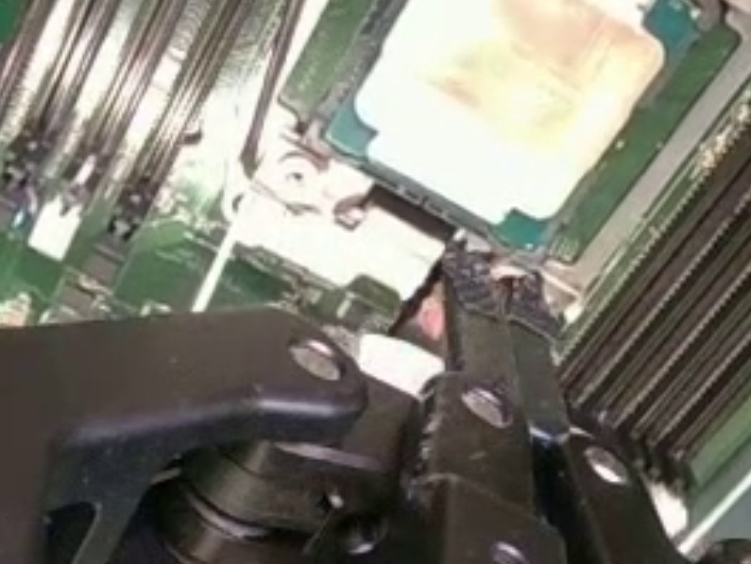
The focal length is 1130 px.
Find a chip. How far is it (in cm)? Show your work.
Location: (505, 41)
Edge pixels: (406, 6), (614, 143)
Size in the image = √((614 − 406)² + (143 − 6)²) = 249 px
Actual size ≈ 4.4 cm
Depth = focal length × actual size ÷ size in the image = 1130 × 4.4 ÷ 249 = 20.0 cm
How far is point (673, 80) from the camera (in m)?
0.201
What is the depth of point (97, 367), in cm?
9.6
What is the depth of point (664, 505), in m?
0.234
